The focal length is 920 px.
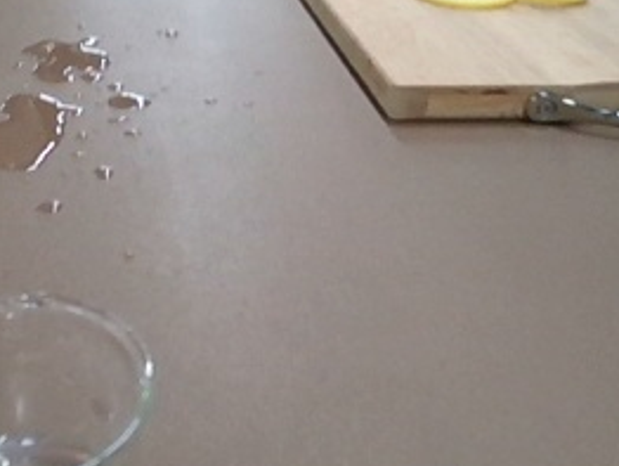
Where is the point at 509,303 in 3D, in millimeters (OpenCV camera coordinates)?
(59, 21, 290)

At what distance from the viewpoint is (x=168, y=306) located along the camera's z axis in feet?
0.886

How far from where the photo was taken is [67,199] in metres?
0.324

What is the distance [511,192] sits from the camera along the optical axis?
35.8cm

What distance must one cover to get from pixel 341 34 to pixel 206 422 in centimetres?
30.0

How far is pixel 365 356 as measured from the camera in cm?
25.9

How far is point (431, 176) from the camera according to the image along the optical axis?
365 millimetres

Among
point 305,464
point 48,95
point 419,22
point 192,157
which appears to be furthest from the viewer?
point 419,22

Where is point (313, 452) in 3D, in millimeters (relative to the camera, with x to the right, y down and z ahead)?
(0, 52, 222)

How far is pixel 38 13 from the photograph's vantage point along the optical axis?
52.7 cm

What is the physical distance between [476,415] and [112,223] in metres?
0.138

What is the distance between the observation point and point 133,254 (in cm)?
29.4

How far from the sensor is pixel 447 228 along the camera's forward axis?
32.8 cm

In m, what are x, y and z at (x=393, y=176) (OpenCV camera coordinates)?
(0.031, -0.022, 0.362)

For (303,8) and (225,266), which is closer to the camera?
(225,266)

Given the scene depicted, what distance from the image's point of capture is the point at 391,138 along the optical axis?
0.395 metres

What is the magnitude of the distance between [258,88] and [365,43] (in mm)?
58

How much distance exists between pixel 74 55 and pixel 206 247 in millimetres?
207

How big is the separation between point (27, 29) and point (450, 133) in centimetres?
24.4

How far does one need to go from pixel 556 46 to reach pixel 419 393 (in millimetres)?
274

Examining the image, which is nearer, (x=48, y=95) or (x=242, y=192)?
(x=242, y=192)

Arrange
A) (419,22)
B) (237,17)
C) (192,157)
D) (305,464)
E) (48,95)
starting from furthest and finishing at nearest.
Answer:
1. (237,17)
2. (419,22)
3. (48,95)
4. (192,157)
5. (305,464)

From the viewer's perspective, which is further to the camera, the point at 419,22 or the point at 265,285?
the point at 419,22
